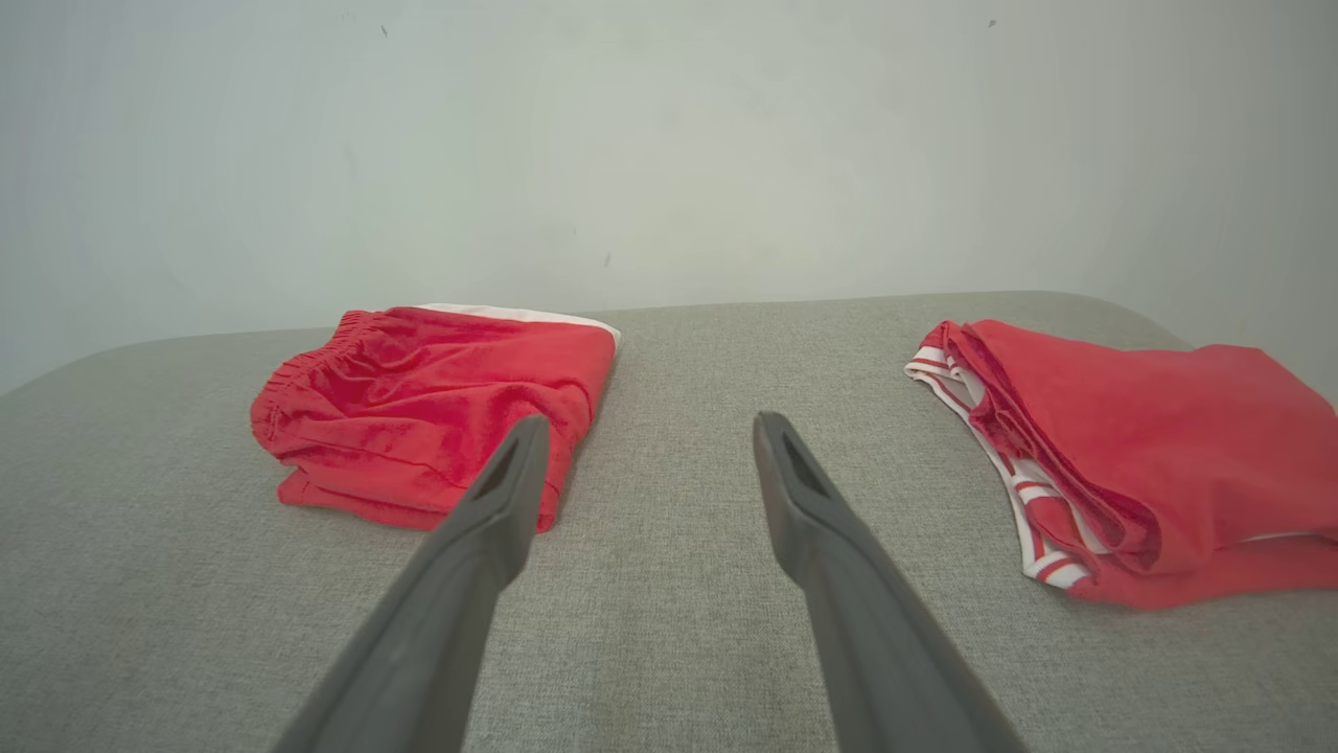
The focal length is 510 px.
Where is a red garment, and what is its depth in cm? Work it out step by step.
Position in the image: (388, 411)
Endpoints: (255, 399), (586, 430)
Size in the image = √((586 − 255)² + (430 − 399)²) = 332 px
Physical size ≈ 16.8 cm
Depth = focal length × physical size ÷ size in the image = 510 × 16.8 ÷ 332 = 25.8 cm
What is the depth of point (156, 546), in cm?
24.4
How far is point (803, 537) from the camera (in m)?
0.08
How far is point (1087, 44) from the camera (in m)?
0.46
